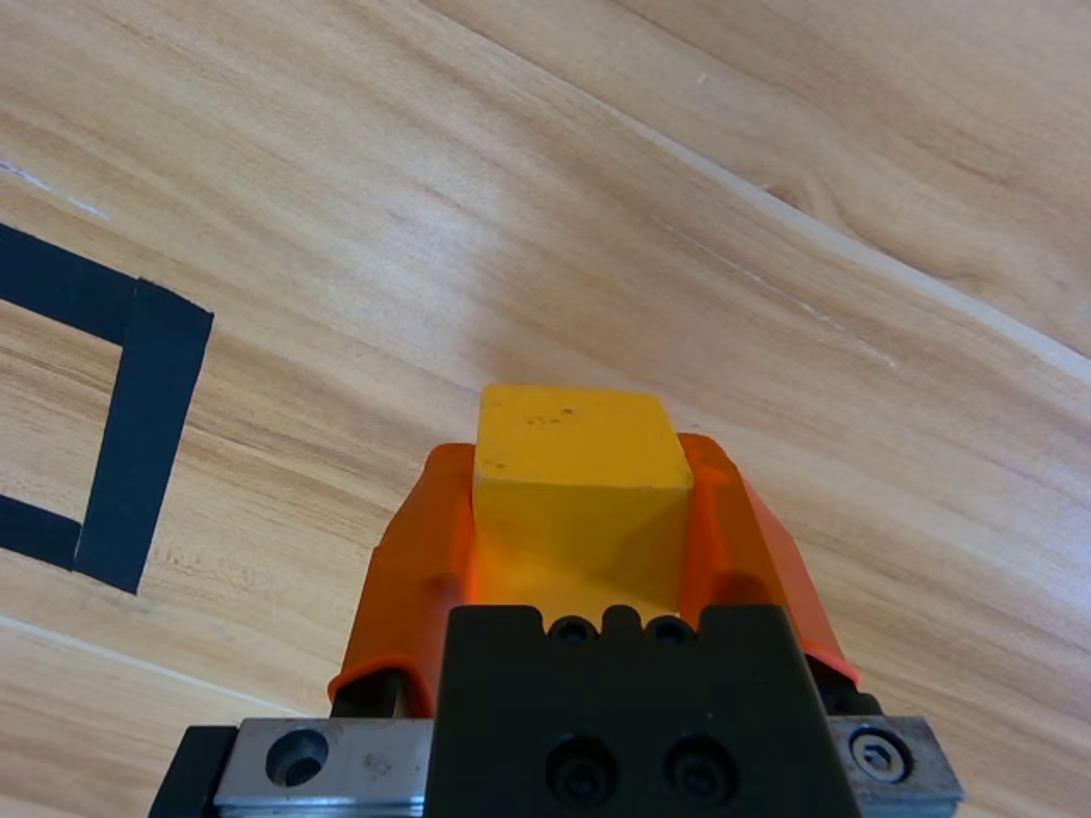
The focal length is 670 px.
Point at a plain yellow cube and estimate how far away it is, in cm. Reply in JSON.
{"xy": [582, 469], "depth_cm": 12.4}
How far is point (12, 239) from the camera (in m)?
0.16
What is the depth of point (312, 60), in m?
0.15
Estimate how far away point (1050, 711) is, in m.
0.23
